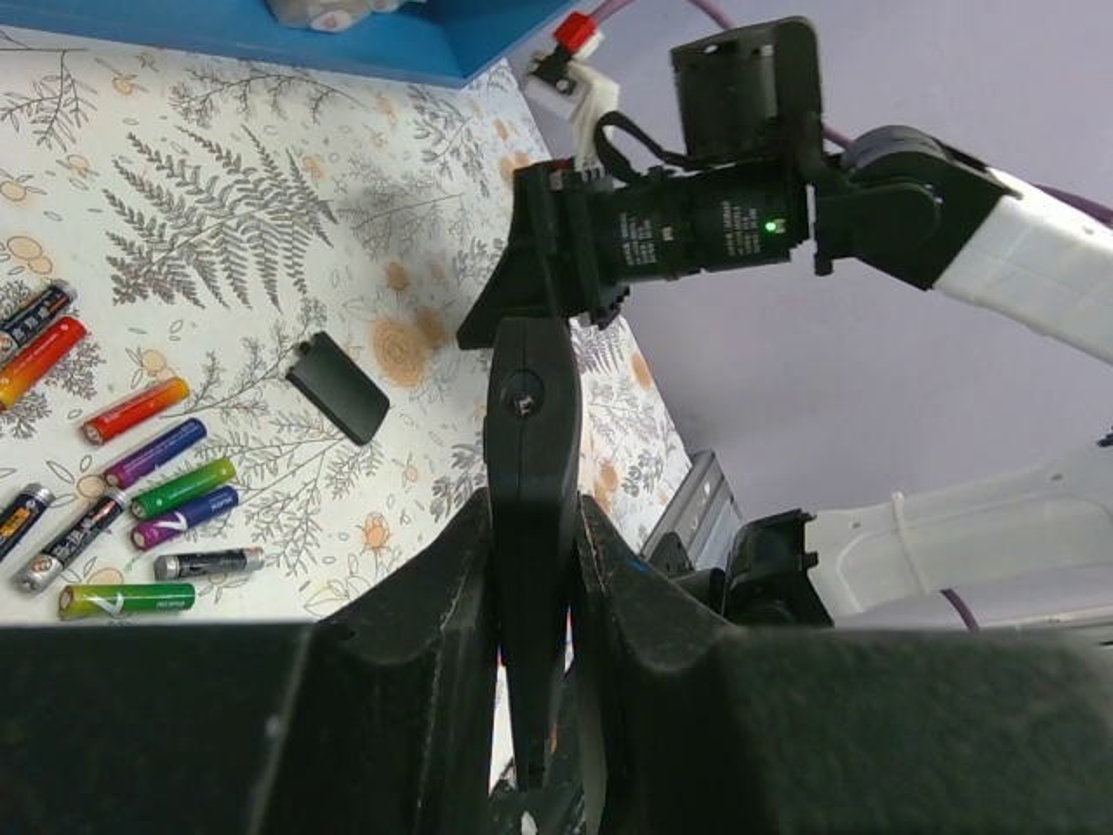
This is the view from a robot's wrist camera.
Between the small black cover and the red-orange battery near (152, 400), the lens is nearest to the red-orange battery.
In real life, the small black cover is about 5.9 cm long.
Straight-line distance, the small black cover near (326, 374) to the red-orange battery near (152, 400): 9.7 cm.
